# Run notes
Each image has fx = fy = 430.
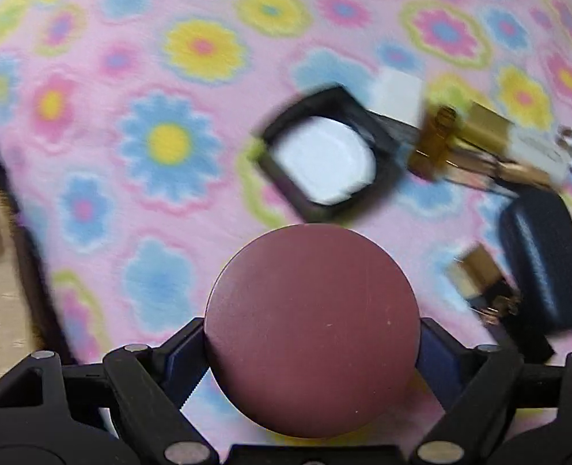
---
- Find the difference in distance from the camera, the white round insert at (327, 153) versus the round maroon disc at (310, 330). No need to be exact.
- 11 centimetres
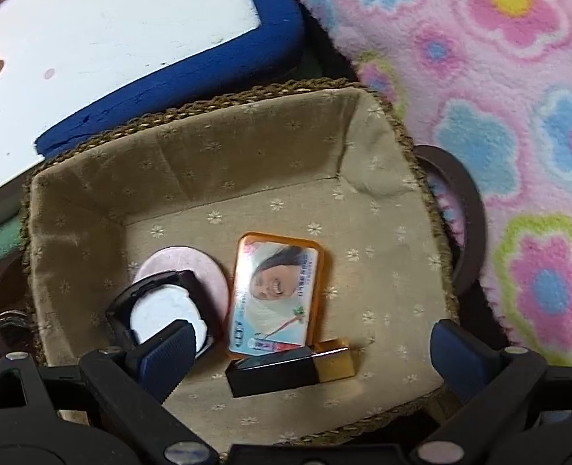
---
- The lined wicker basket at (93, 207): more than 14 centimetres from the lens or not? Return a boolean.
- true
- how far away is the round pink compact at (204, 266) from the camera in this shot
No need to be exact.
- 29 centimetres
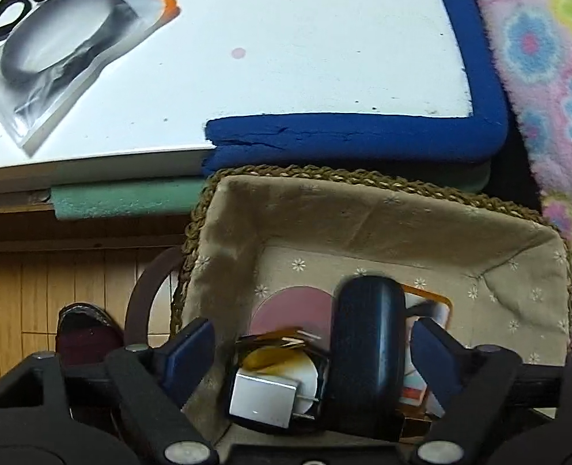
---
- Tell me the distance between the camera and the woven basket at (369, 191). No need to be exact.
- 23 centimetres
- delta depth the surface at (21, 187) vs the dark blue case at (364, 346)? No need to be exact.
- 6 centimetres
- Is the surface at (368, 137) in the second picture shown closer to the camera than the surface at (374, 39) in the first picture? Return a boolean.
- true
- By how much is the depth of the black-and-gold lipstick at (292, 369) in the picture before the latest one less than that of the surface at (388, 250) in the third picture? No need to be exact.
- 4 centimetres
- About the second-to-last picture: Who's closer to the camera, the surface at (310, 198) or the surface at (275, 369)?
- the surface at (275, 369)
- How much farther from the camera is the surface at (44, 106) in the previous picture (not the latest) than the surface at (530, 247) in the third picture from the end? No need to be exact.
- 8 centimetres
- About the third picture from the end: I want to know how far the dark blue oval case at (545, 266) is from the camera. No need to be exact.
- 20 centimetres
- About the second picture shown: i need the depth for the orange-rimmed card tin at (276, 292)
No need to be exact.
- 28 centimetres
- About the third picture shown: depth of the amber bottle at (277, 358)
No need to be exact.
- 27 centimetres
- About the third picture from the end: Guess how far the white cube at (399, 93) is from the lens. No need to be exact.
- 25 centimetres
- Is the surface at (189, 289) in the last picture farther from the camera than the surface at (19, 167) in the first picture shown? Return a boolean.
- false
